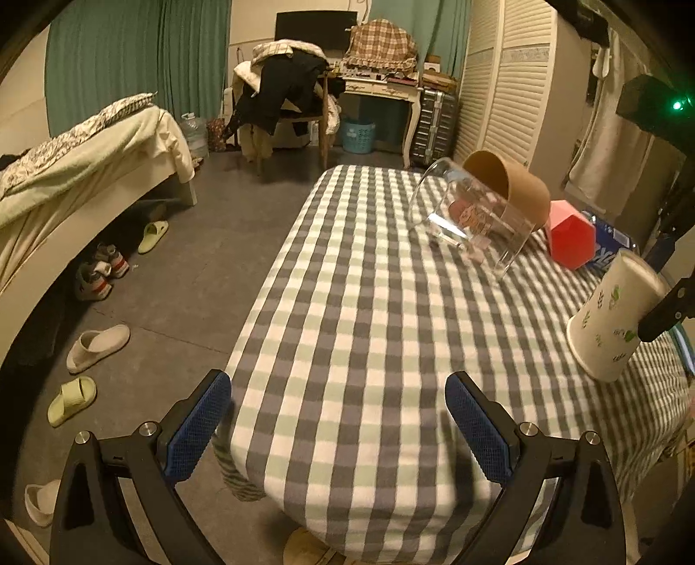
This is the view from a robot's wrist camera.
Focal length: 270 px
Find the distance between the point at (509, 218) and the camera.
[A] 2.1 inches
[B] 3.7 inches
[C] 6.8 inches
C
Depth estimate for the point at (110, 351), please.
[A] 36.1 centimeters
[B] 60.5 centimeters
B
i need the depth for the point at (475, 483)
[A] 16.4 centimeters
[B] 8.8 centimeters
B
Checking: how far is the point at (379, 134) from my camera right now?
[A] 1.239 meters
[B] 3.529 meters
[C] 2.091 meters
C
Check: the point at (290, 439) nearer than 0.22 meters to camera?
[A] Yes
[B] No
A
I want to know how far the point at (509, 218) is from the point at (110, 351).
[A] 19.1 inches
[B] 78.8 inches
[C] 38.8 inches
C
